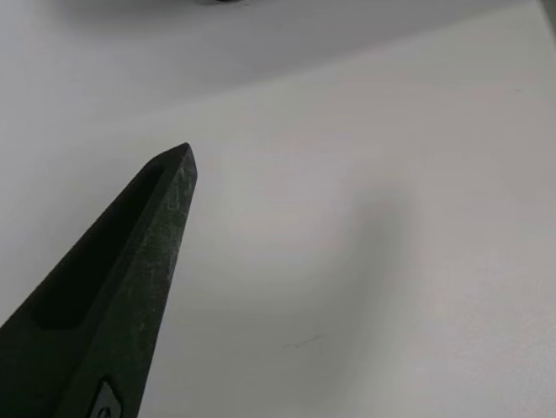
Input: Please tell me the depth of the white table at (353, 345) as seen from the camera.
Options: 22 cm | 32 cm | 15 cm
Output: 22 cm
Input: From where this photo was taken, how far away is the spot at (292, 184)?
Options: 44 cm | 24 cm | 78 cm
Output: 24 cm
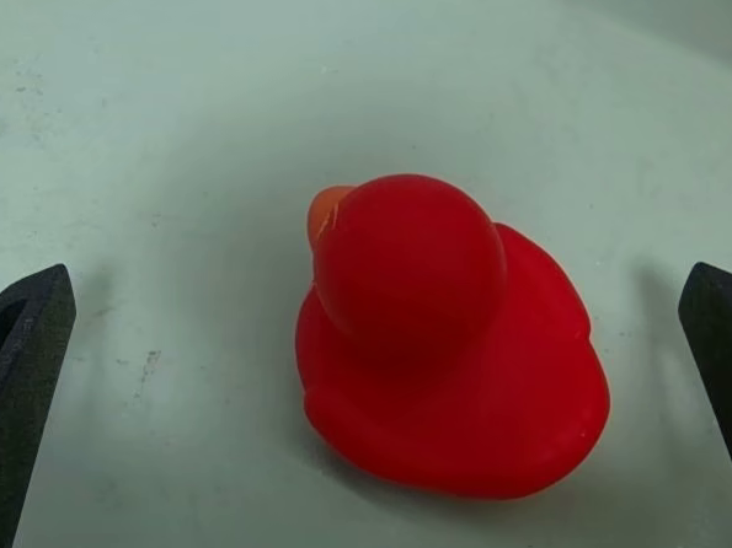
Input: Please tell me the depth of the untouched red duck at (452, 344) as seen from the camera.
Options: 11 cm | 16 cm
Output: 11 cm
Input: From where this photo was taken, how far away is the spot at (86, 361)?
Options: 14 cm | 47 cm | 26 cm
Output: 14 cm
